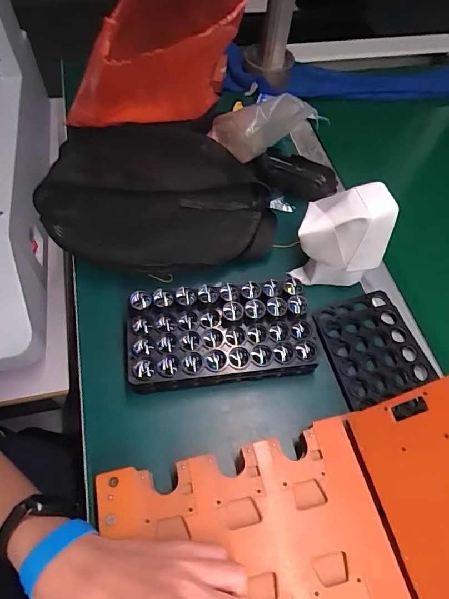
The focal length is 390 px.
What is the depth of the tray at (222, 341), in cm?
41.7
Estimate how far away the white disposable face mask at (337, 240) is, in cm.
44.9
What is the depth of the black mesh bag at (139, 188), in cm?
51.3
